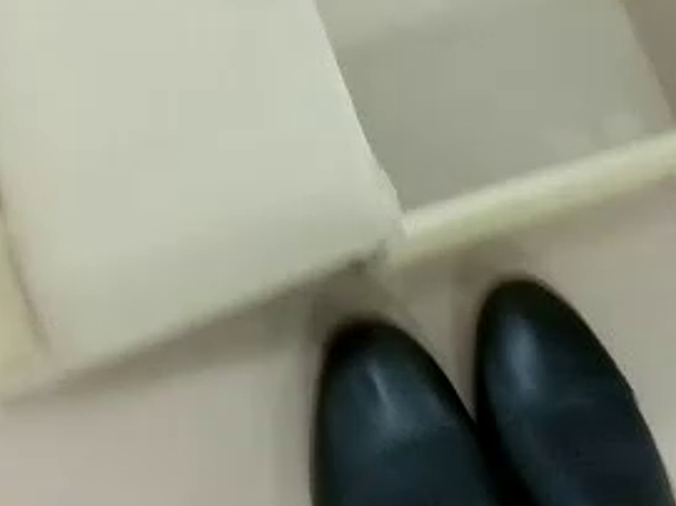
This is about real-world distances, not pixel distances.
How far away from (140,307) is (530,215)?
0.643 feet

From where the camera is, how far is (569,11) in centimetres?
52.0

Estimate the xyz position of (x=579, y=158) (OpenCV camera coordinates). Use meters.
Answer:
(0.137, -0.054, 0.503)

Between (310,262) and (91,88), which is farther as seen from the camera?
(91,88)

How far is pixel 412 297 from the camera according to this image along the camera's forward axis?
0.48m

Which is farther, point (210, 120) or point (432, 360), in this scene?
point (432, 360)

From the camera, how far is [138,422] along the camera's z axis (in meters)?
0.46

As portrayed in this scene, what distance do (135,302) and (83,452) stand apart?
0.318 feet

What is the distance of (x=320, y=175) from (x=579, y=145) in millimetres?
198

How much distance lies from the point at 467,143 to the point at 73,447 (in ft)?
0.88

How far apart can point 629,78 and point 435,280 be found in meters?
0.17

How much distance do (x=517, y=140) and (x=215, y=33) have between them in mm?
191

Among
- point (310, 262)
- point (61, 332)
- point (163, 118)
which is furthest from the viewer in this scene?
point (61, 332)

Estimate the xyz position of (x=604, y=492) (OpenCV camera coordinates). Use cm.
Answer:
(12.5, 11.2, 40.4)

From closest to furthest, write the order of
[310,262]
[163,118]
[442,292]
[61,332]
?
[310,262], [163,118], [61,332], [442,292]

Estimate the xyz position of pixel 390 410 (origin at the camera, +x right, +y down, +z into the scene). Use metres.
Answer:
(0.025, 0.075, 0.427)

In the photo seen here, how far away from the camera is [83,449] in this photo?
1.487 ft

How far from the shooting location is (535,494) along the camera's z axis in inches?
16.17

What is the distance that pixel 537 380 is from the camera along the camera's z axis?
0.43 metres

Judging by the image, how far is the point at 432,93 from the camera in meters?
0.50

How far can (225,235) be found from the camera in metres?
0.39

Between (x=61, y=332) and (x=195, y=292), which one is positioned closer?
(x=195, y=292)

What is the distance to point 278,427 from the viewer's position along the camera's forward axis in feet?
1.52
